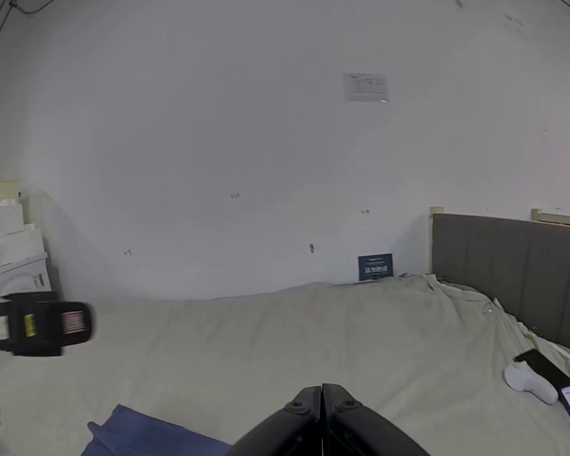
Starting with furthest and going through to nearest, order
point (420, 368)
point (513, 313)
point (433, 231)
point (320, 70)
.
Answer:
point (320, 70) → point (433, 231) → point (513, 313) → point (420, 368)

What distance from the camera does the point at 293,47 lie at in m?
1.21

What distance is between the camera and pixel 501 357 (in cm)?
40.8

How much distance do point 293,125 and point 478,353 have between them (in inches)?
46.14

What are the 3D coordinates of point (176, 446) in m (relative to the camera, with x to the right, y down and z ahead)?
(-0.205, 0.355, 0.332)

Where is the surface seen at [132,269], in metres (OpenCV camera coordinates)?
(-0.831, 0.193, 1.303)

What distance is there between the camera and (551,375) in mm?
287

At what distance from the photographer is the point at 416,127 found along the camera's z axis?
1206mm

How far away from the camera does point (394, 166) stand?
4.015 feet

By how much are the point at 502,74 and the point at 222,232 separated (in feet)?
6.26

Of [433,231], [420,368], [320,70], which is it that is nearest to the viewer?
[420,368]

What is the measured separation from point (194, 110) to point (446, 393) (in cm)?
146.9

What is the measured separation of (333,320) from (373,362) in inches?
10.55

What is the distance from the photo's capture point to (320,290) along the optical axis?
112.3 centimetres

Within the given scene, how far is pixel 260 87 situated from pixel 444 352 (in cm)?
131.7

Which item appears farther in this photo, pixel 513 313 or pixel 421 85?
pixel 421 85

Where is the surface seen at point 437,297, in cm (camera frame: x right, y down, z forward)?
(53.2, 23.3, 81.2)

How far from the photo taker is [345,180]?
4.072 ft

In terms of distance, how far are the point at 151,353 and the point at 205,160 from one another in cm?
89.2

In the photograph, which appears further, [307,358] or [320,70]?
[320,70]

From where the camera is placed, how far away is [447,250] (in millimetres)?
988

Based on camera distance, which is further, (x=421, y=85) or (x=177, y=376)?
(x=421, y=85)

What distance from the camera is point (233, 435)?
0.37 metres
